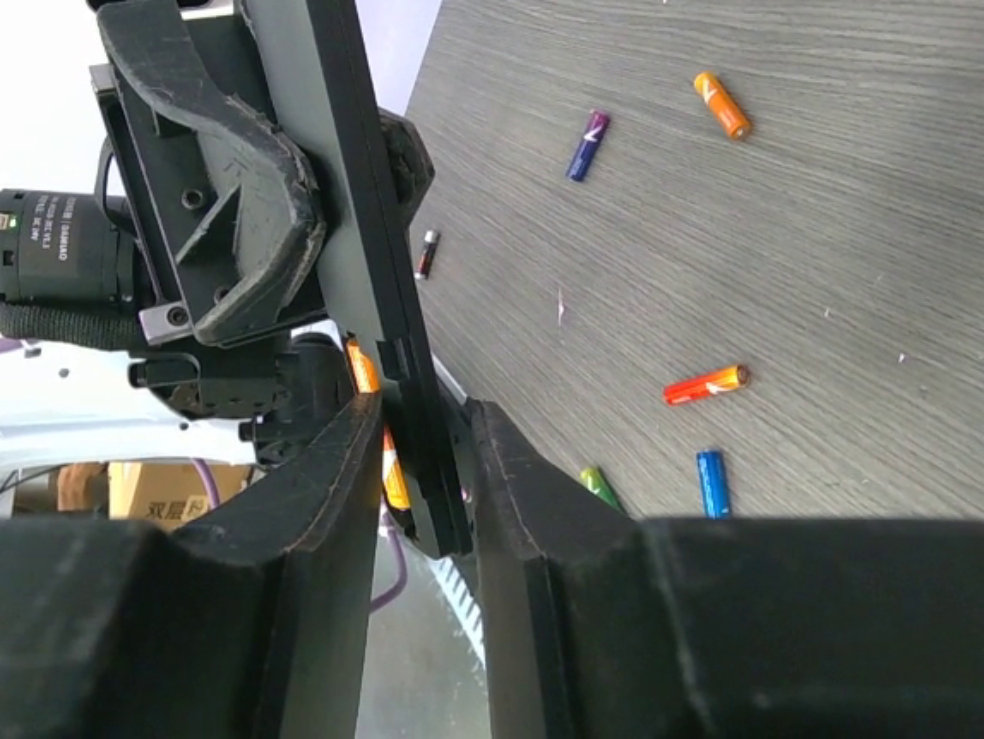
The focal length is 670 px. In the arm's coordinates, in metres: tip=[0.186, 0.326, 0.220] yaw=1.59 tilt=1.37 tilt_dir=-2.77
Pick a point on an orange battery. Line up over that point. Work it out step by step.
Orange battery: pixel (707, 86)
Where the gripper would land: (893, 460)
Error right in the picture ≈ -0.044 m
Error up in the picture ≈ 0.187 m
Picture right, in the arm's axes = (cos(yaw), sin(yaw)) = (cos(1.59), sin(1.59)) = (-0.019, 1.000)
Picture up, in the arm's axes = (-sin(yaw), cos(yaw)) = (-1.000, -0.019)
Move = error right × picture right + error up × picture up = -0.044 × (-0.019, 1.000) + 0.187 × (-1.000, -0.019) = (-0.186, -0.048) m
Target = tip + move = (0.186, 0.326) + (-0.186, -0.048) = (0.000, 0.278) m
Distance to move = √((-0.186)² + (-0.048)²) = 0.192 m
Already lined up (within 0.02 m)? 0.192 ≥ 0.02, so no
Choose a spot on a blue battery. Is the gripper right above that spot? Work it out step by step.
Blue battery: pixel (597, 120)
Where the gripper would land: (893, 460)
Error right in the picture ≈ -0.121 m
Error up in the picture ≈ 0.211 m
Picture right, in the arm's axes = (cos(yaw), sin(yaw)) = (cos(1.59), sin(1.59)) = (-0.019, 1.000)
Picture up, in the arm's axes = (-sin(yaw), cos(yaw)) = (-1.000, -0.019)
Move = error right × picture right + error up × picture up = -0.121 × (-0.019, 1.000) + 0.211 × (-1.000, -0.019) = (-0.209, -0.125) m
Target = tip + move = (0.186, 0.326) + (-0.209, -0.125) = (-0.023, 0.201) m
Distance to move = √((-0.209)² + (-0.125)²) = 0.244 m
Lined up (within 0.02 m)? 0.244 ≥ 0.02, so no
